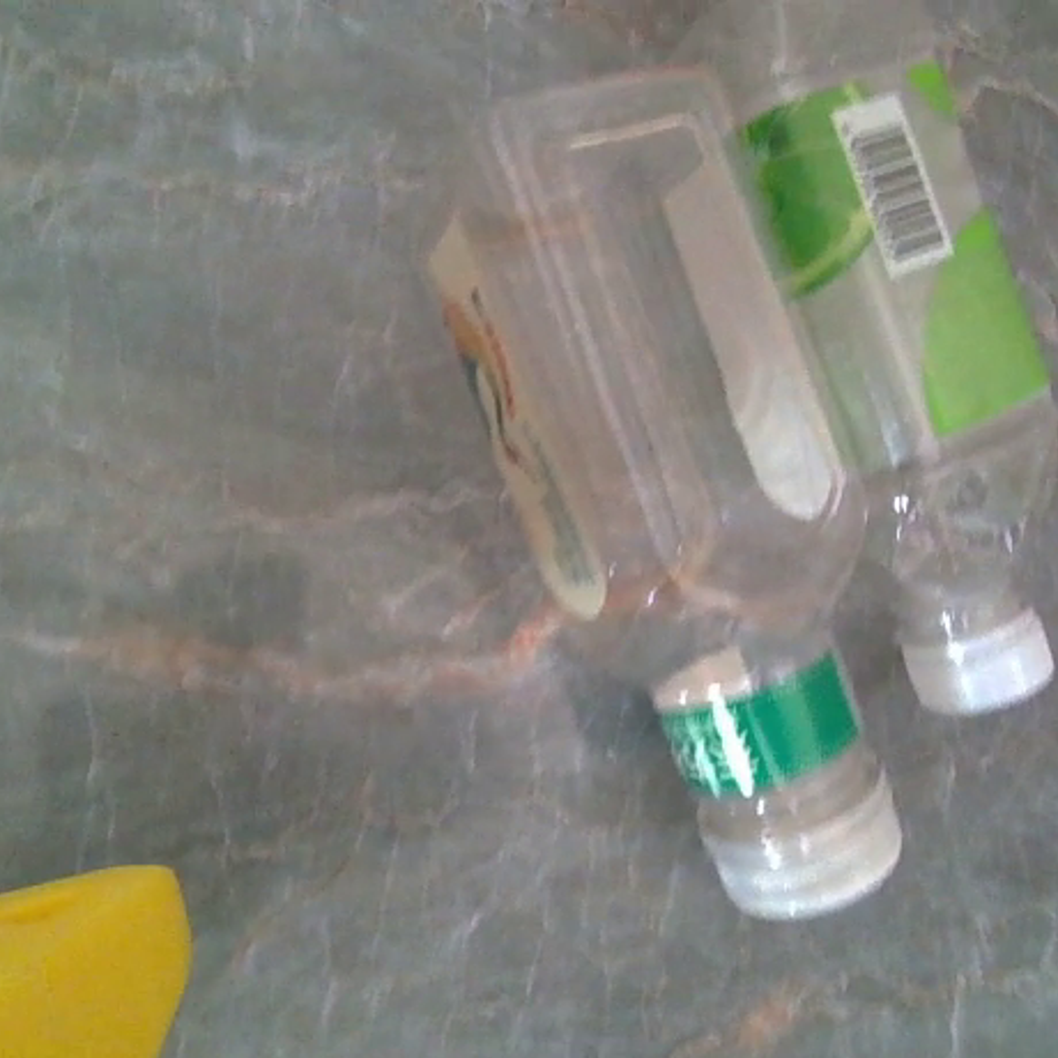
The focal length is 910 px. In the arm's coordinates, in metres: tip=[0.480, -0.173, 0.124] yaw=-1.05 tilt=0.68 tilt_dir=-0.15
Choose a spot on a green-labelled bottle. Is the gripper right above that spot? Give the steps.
Green-labelled bottle: pixel (902, 300)
Going straight down, the gripper lands at: (402, 751)
Offset right in the image ≈ 0.087 m
Offset up in the image ≈ 0.090 m
Image right, in the arm's axes = (cos(yaw), sin(yaw)) = (cos(-1.05), sin(-1.05)) = (0.498, -0.867)
Image up, in the arm's axes = (-sin(yaw), cos(yaw)) = (0.867, 0.498)
Move = offset right × image right + offset up × image up = 0.087 × (0.498, -0.867) + 0.090 × (0.867, 0.498) = (0.121, -0.031) m
Target = tip + move = (0.480, -0.173) + (0.121, -0.031) = (0.601, -0.204) m
Distance to move = √(0.121² + (-0.031)²) = 0.125 m
Lined up (within 0.02 m)? 0.125 ≥ 0.02, so no
